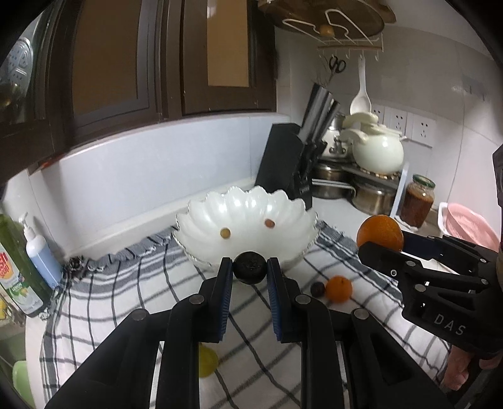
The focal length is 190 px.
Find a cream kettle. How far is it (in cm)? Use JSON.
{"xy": [378, 149], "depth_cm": 38.6}
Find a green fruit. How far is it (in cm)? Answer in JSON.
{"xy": [208, 358], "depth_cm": 17.3}
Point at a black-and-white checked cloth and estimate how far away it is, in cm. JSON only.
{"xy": [257, 374], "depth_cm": 18.2}
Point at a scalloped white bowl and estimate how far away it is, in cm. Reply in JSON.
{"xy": [238, 210], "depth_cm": 48.0}
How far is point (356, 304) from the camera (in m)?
0.26
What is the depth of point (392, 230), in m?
0.12
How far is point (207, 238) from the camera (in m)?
0.41
